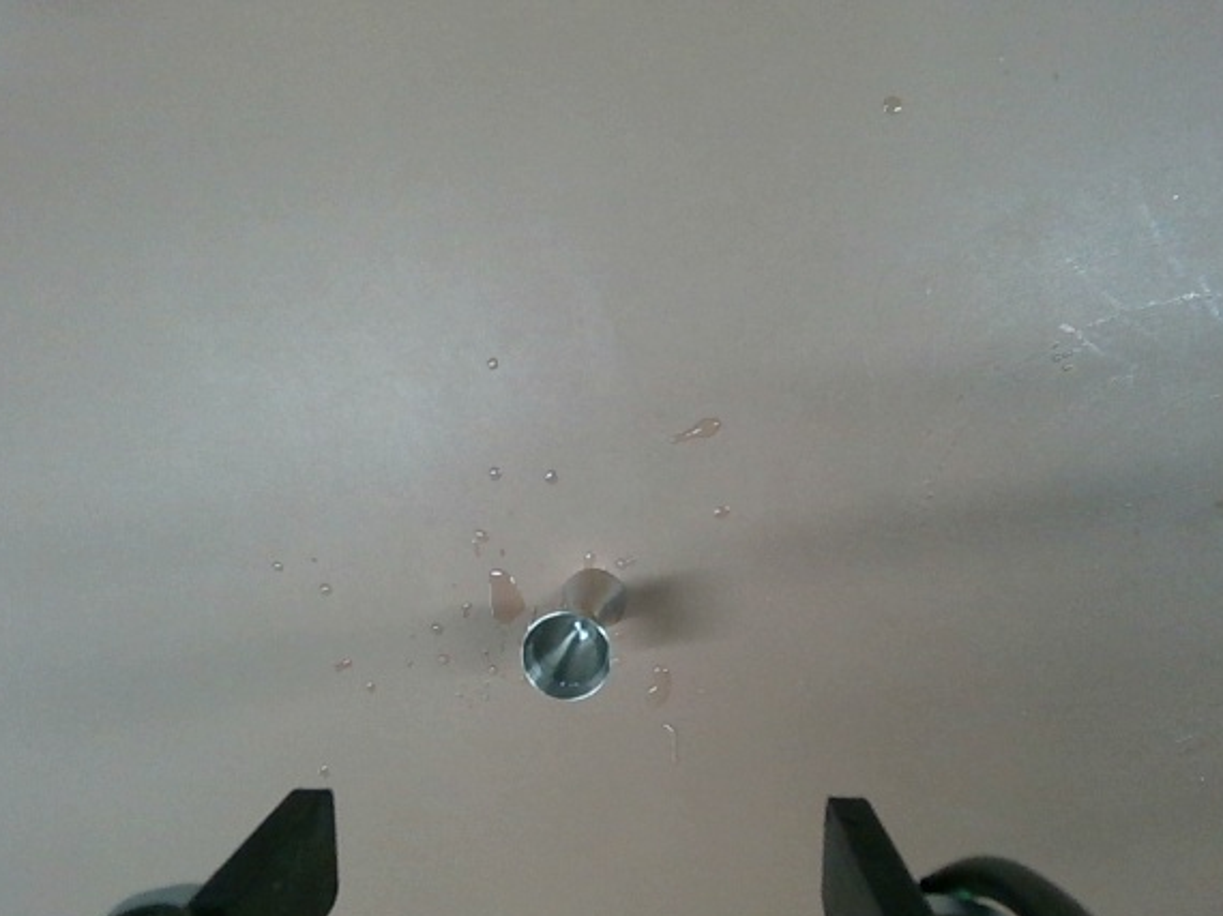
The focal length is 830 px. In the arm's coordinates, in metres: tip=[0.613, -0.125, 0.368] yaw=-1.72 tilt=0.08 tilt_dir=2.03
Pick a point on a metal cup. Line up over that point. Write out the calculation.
Metal cup: at (569, 651)
Where the gripper would land: (656, 541)
Error right in the picture ≈ -0.042 m
Error up in the picture ≈ -0.041 m
Picture right, in the arm's axes = (cos(yaw), sin(yaw)) = (cos(-1.72), sin(-1.72)) = (-0.149, -0.989)
Picture up, in the arm's axes = (-sin(yaw), cos(yaw)) = (0.989, -0.149)
Move = error right × picture right + error up × picture up = -0.042 × (-0.149, -0.989) + (-0.041) × (0.989, -0.149) = (-0.034, 0.048) m
New position = tip + move = (0.613, -0.125) + (-0.034, 0.048) = (0.579, -0.077) m
Length of the move = √((-0.034)² + 0.048²) = 0.059 m
Lined up to begin with (within 0.02 m)? 0.059 ≥ 0.02, so no
